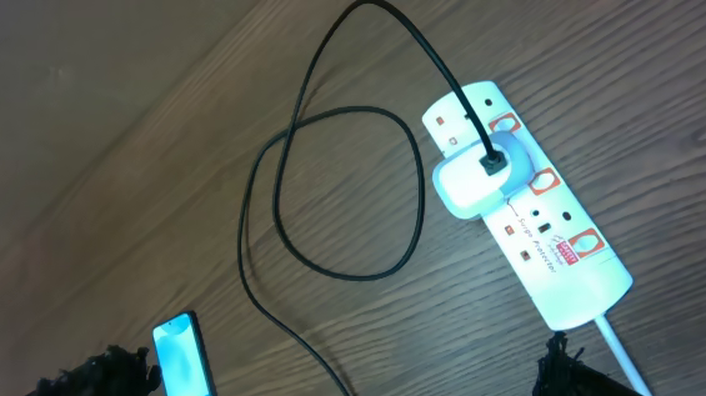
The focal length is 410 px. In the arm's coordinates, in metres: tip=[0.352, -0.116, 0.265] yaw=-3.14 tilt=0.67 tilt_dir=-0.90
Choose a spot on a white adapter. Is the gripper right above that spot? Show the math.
White adapter: at (472, 175)
Where the gripper would land: (490, 290)
Gap right in the image ≈ -0.004 m
Gap up in the image ≈ 0.087 m
Image right, in the arm's axes = (cos(yaw), sin(yaw)) = (cos(-3.14), sin(-3.14)) = (-1.000, -0.002)
Image up, in the arm's axes = (-sin(yaw), cos(yaw)) = (0.002, -1.000)
Move = gap right · image right + gap up · image up = -0.004 · (-1.000, -0.002) + 0.087 · (0.002, -1.000) = (0.004, -0.087) m
Target = tip + move = (0.352, -0.116) + (0.004, -0.087) = (0.356, -0.203) m
Distance to move = √(0.004² + (-0.087)²) = 0.087 m
Lined up (within 0.02 m)? 0.087 ≥ 0.02, so no
